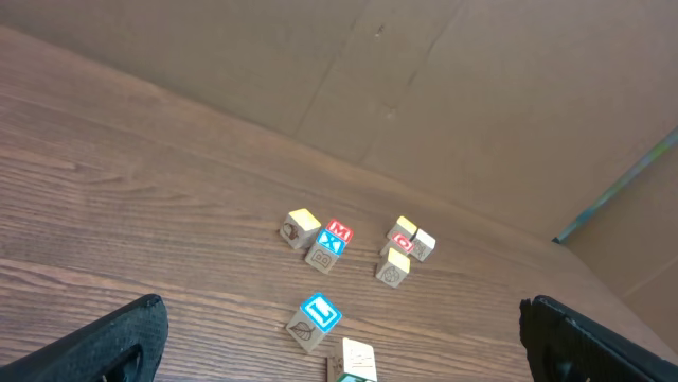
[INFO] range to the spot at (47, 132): 335 mm
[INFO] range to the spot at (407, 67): 600 mm
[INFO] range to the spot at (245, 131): 554 mm
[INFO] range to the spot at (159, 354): 92 mm
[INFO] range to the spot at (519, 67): 641 mm
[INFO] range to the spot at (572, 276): 809 mm
